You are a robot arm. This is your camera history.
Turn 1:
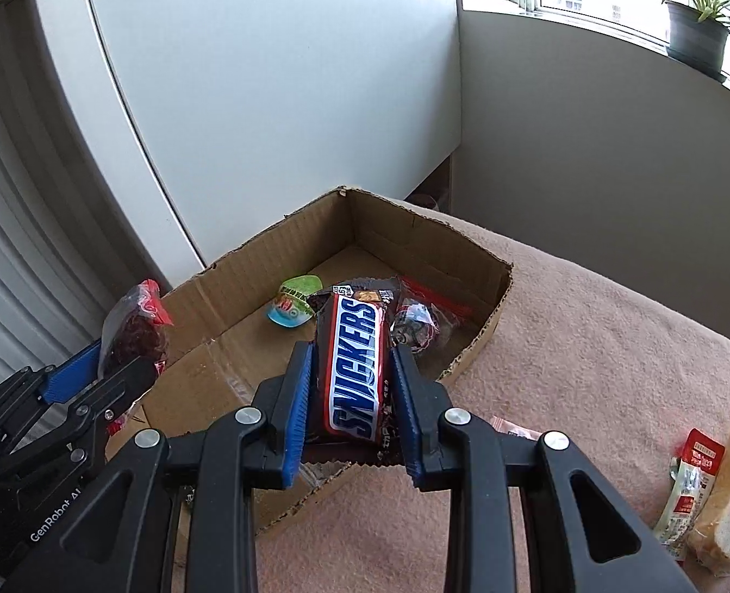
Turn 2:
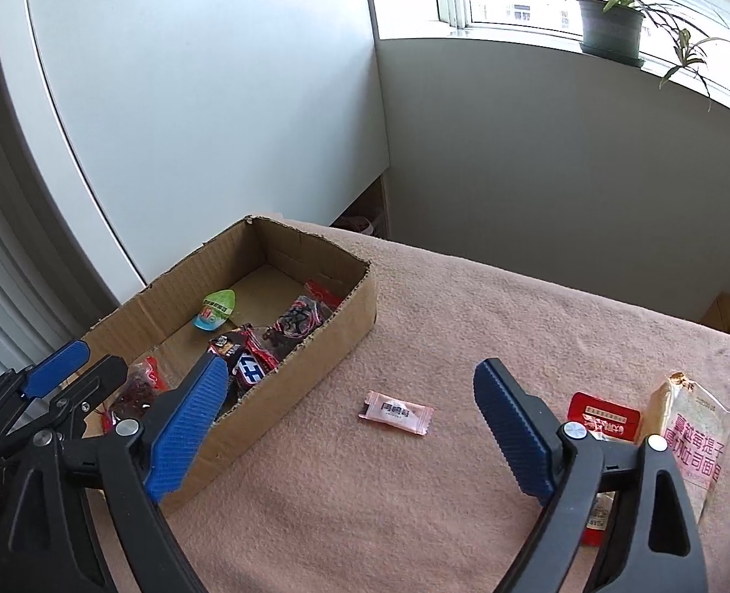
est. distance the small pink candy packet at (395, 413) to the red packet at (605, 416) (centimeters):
14.9
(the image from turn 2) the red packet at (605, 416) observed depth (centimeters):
17.2
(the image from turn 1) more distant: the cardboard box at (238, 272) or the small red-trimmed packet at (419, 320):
cardboard box
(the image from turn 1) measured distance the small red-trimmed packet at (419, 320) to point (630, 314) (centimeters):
19.2
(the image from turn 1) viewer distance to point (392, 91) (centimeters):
41.5
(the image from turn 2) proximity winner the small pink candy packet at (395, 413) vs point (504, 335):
small pink candy packet at (395, 413)
